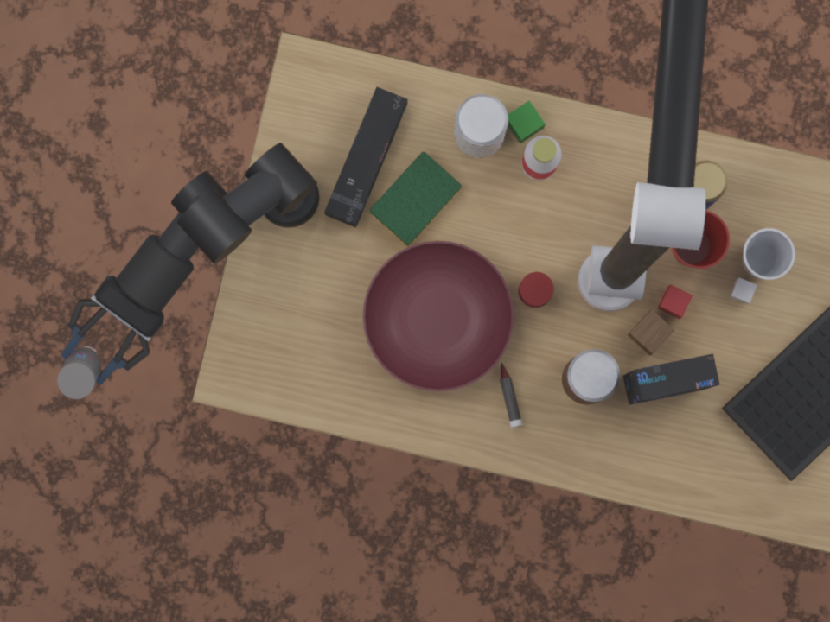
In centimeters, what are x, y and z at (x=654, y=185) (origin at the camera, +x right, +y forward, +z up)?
(24.0, 234.6, 12.6)

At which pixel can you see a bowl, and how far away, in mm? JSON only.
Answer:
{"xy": [437, 315], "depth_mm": 3051}

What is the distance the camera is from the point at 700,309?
10.027 ft

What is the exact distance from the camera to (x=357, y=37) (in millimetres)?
4013

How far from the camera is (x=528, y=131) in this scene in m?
3.035

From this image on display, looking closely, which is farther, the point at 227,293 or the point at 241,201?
the point at 227,293

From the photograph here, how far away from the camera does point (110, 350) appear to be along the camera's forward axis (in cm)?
397.4

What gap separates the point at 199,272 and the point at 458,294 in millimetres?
1024

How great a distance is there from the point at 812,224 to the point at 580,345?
344 mm

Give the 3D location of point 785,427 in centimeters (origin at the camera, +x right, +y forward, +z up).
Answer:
(47.9, 302.8, -15.0)

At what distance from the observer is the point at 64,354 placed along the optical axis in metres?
2.940

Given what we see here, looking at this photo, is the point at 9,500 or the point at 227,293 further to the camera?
the point at 9,500

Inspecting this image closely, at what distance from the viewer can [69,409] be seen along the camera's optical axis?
13.014 feet

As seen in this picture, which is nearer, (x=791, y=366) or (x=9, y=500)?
(x=791, y=366)

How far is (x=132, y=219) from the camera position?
157.09 inches

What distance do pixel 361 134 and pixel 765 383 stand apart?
0.615 meters

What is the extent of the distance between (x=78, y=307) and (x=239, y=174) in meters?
1.100

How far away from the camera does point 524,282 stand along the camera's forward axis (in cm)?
301.8
